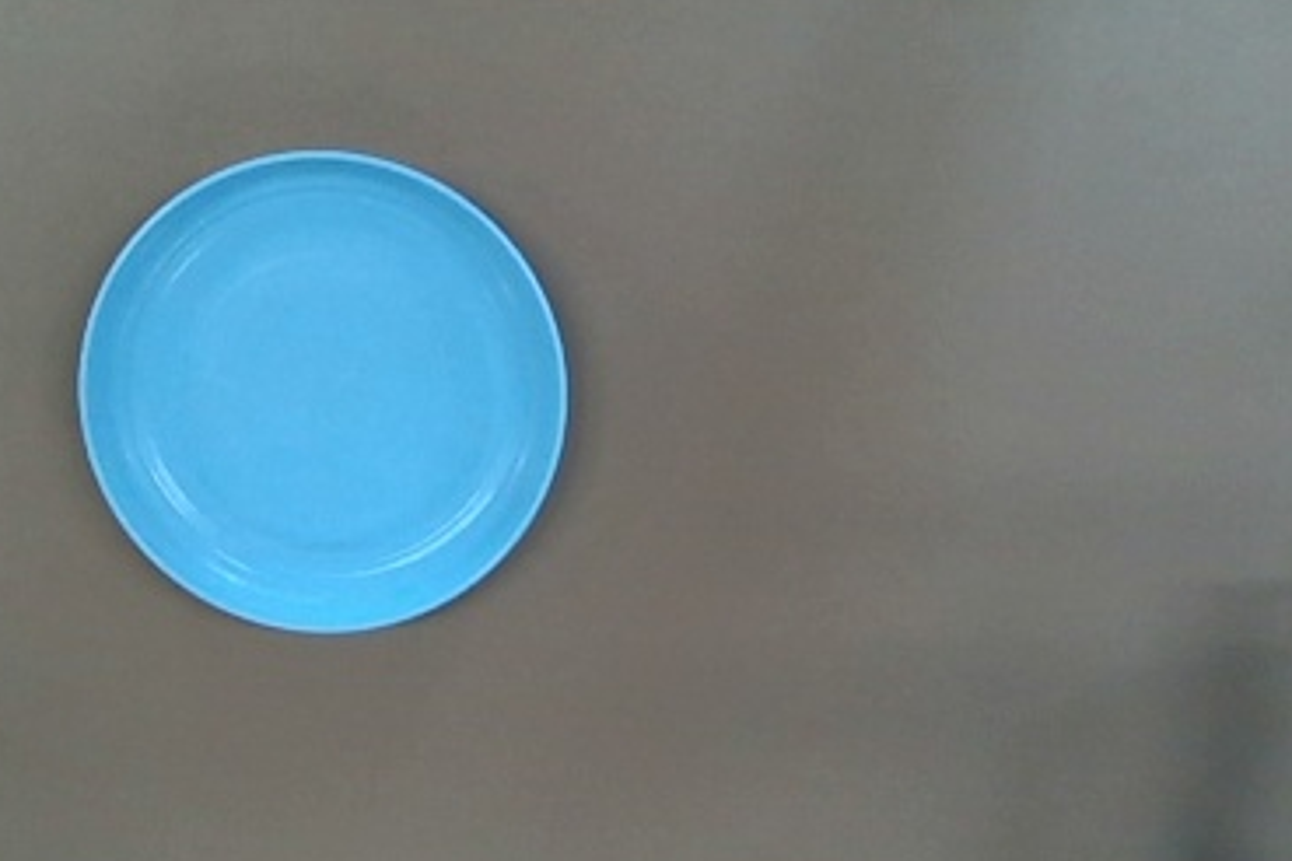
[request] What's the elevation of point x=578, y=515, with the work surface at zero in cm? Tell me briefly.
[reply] Its height is 0.0 centimeters.
